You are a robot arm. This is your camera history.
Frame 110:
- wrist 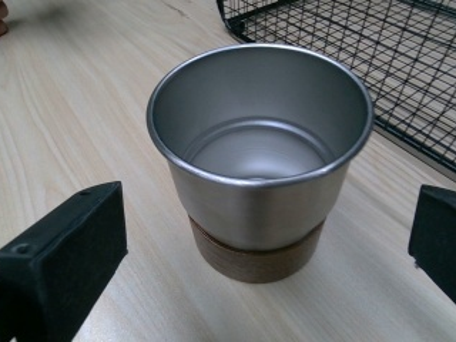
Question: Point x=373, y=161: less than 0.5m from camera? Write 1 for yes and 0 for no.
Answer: 1

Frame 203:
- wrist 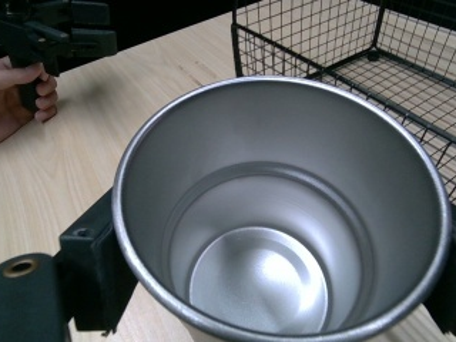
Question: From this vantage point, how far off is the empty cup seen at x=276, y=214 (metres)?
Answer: Around 0.114m.

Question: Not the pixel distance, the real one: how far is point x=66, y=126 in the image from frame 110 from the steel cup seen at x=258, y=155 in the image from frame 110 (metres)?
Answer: Around 0.159m.

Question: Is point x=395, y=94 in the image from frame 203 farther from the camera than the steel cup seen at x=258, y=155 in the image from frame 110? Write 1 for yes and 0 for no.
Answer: 1

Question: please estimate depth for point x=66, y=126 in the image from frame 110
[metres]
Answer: Around 0.237m.

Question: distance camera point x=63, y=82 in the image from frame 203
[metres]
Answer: Around 0.447m.

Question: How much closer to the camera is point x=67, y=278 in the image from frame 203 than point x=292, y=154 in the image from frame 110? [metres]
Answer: 0.095m.

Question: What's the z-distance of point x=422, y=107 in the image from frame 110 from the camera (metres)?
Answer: Around 0.225m.

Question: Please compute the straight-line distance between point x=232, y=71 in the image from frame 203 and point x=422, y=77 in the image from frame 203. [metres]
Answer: Around 0.229m.

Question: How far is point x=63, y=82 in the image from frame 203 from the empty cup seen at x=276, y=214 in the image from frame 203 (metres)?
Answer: Around 0.442m.

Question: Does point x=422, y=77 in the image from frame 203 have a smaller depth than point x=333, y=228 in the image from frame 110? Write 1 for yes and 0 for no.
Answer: 0

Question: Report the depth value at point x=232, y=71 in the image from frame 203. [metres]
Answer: Around 0.413m.

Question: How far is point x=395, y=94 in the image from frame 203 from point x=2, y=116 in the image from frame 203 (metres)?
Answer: Around 0.443m.

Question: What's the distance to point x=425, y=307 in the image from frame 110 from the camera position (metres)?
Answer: Around 0.139m.

